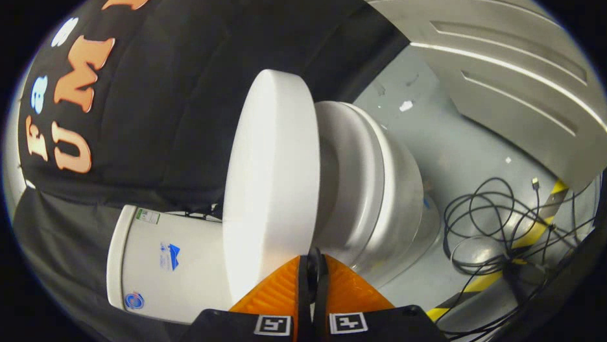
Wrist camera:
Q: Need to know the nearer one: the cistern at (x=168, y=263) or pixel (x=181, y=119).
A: The cistern at (x=168, y=263).
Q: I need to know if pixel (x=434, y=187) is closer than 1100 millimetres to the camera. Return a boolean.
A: True
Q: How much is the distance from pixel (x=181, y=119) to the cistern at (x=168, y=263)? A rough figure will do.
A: 713 millimetres.
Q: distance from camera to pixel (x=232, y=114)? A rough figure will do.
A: 891 millimetres.
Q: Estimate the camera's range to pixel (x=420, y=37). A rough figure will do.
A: 256 millimetres.
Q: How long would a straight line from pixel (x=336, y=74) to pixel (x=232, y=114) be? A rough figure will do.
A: 524 millimetres.
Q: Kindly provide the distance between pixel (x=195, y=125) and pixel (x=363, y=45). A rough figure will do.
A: 886 millimetres.
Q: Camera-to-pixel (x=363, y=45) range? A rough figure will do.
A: 798 millimetres.
